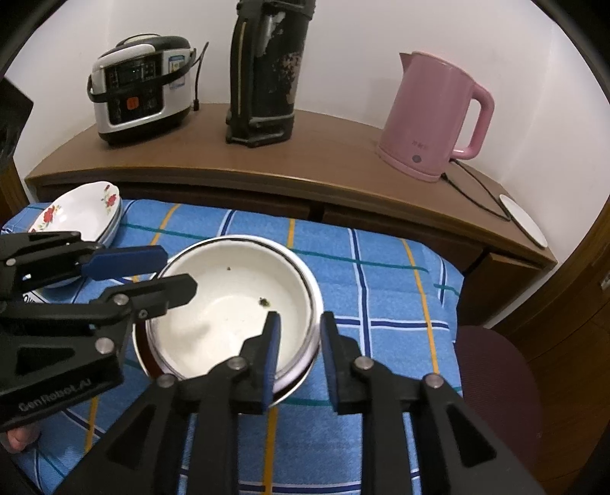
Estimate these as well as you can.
| pink kettle in view | Yes. |
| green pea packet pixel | Can't see any green pea packet. |
| the tall black flask vs the spot at (178, 398) farther | The tall black flask. |
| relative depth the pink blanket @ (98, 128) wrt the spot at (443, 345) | No pink blanket in this image. |
| wooden sideboard visible | Yes. |
